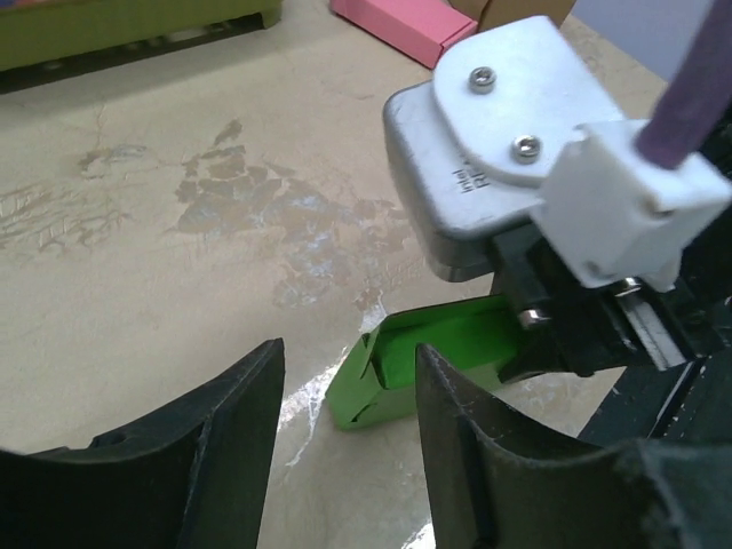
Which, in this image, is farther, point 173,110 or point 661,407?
point 173,110

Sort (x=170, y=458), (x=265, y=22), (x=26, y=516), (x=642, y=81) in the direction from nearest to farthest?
(x=26, y=516) → (x=170, y=458) → (x=265, y=22) → (x=642, y=81)

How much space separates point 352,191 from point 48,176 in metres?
0.205

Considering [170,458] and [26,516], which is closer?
[26,516]

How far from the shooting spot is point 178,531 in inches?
2.56

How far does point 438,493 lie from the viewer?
9.8 centimetres

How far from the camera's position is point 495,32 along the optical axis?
9.8 centimetres

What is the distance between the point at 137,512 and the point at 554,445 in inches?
2.29

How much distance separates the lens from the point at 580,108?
0.287ft

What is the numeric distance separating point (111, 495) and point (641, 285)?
4.80 inches

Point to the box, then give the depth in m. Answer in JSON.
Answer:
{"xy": [396, 372], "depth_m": 0.179}

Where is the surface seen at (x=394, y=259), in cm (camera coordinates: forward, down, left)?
(32.0, -1.4, -1.5)

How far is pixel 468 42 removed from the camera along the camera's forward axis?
0.098m

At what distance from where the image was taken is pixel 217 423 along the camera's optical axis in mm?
82

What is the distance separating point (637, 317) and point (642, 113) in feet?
1.672

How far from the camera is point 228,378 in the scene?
0.350ft

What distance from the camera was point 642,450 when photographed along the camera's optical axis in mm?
33

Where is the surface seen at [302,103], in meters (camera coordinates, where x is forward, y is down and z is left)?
(0.385, -0.151, 0.061)
